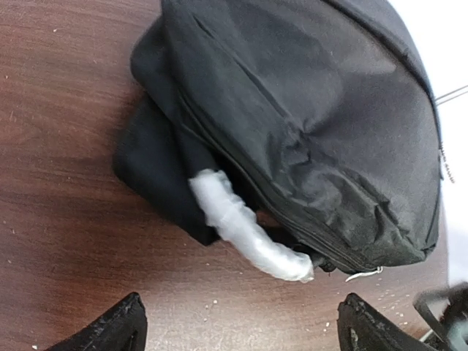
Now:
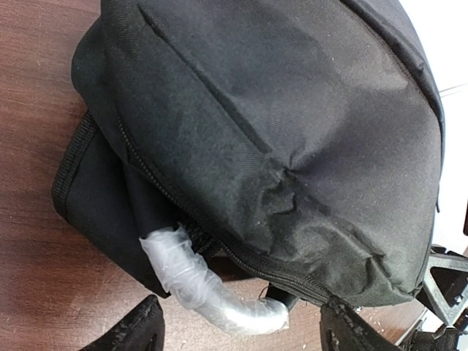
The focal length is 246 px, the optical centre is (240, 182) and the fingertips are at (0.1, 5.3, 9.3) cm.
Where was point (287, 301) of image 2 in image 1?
[312, 256]
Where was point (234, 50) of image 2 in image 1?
[257, 46]
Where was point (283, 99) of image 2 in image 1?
[294, 80]
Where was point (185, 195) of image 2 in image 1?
[226, 142]
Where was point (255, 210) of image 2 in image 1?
[279, 161]
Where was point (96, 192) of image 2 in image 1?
[151, 151]
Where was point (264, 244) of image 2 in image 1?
[287, 188]
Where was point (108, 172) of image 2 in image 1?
[161, 137]
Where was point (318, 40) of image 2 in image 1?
[318, 39]
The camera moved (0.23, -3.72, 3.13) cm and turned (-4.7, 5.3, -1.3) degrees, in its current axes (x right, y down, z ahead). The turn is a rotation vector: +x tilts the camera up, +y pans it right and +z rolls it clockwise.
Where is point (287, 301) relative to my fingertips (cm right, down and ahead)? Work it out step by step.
Same point in image 1: (312, 256)
Lens distortion: too large to triangulate
Depth ≈ 14.6 cm
Right of the camera ≈ 3.1 cm
Down from the camera ≈ 7.7 cm
From the fingertips = (right, down, depth) - fingertips = (3.1, 7.7, 14.6) - (0.1, 5.3, 9.3) = (3.0, 2.4, 5.3) cm
If I closed now, would that point be between the fingertips? no
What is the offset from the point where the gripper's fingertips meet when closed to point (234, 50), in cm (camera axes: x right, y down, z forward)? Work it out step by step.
Same point in image 1: (257, 46)
Lens distortion: too large to triangulate
Depth ≈ 9.4 cm
Right of the camera ≈ -0.2 cm
Down from the camera ≈ -5.6 cm
From the fingertips = (right, down, depth) - fingertips = (-0.2, -5.6, 9.4) - (0.1, 5.3, 9.3) = (-0.3, -10.9, 0.1) cm
If I closed now, would that point be between the fingertips? no
